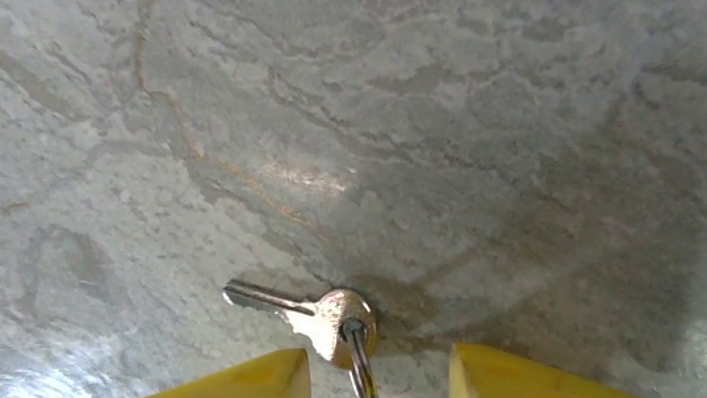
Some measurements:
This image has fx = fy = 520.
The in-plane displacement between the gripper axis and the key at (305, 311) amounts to 1.5 cm left and 0.5 cm up.
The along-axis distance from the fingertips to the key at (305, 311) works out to 1.0 cm.
